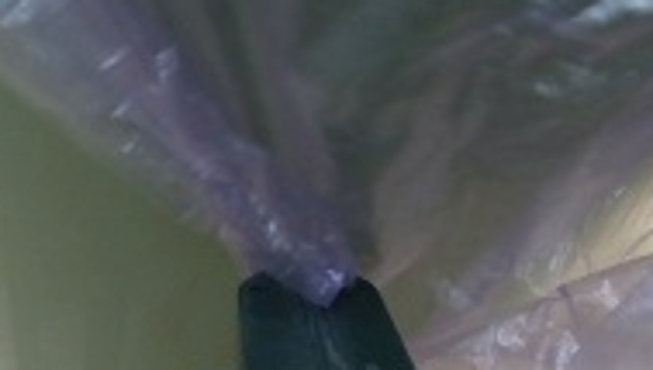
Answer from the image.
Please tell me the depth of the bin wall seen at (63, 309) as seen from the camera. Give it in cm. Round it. 14 centimetres
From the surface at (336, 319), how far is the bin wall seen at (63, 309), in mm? 70 millimetres
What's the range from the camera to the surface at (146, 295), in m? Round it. 0.12 metres
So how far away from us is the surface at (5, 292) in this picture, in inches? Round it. 6 inches
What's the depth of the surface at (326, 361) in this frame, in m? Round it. 0.08 metres
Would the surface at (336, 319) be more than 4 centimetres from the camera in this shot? yes
